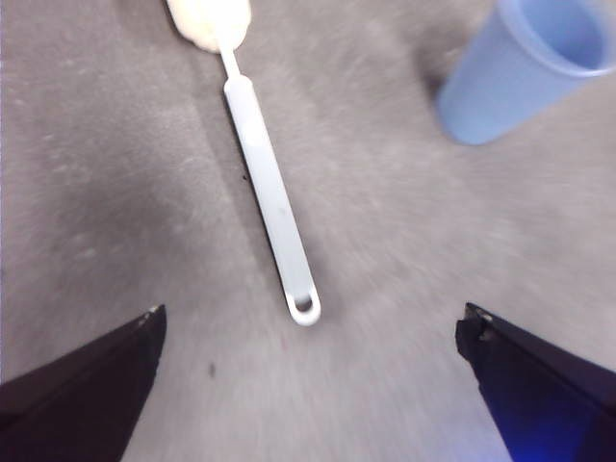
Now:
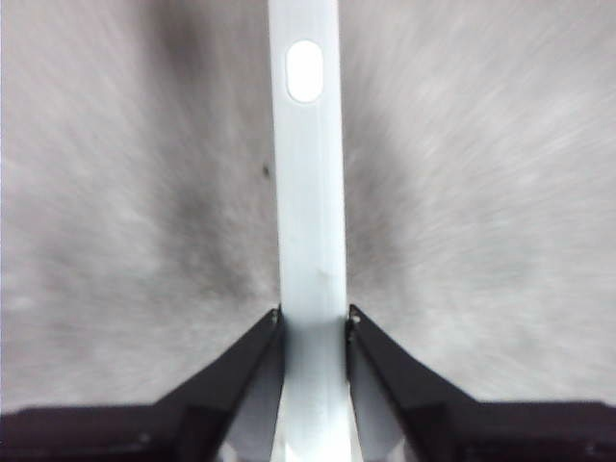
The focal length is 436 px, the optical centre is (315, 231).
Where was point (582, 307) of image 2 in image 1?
[424, 248]
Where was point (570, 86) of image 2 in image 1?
[399, 138]
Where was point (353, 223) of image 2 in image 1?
[296, 205]
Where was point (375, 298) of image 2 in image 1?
[312, 246]
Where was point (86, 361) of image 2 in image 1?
[129, 291]
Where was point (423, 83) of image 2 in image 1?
[325, 135]
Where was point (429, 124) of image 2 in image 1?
[331, 155]
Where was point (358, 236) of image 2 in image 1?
[299, 212]
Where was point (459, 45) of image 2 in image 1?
[342, 118]
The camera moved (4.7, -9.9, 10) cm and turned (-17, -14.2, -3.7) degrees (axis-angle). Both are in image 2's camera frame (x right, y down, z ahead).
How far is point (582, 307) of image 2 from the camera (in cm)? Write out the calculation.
Same point in image 1: (424, 248)
Lens distortion: small
Corrected for the turn = (424, 248) rotated by (17, 14.2, 3.7) degrees = (559, 122)
Disparity in y = 122 − 307 = -185 px
Pixels from centre = 122 − 231 = -109 px
Depth = (focal length × move down − pixels from centre × move ahead) ÷ disparity = (436 × (-9.9) − (-109) × 10) ÷ (-185) = (-4316.4 − (-1090)) ÷ (-185) = -3226.4 ÷ (-185) = 17.4 cm
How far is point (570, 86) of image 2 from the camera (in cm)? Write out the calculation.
Same point in image 1: (399, 138)
Lens distortion: small
Corrected for the turn = (399, 138) rotated by (17, 14.2, 3.7) degrees = (551, -17)
Disparity in y = -17 − 86 = -103 px
Pixels from centre = -17 − 231 = -248 px
Depth = (focal length × move down − pixels from centre × move ahead) ÷ disparity = (436 × (-9.9) − (-248) × 10) ÷ (-103) = (-4316.4 − (-2480)) ÷ (-103) = -1836.4 ÷ (-103) = 17.8 cm
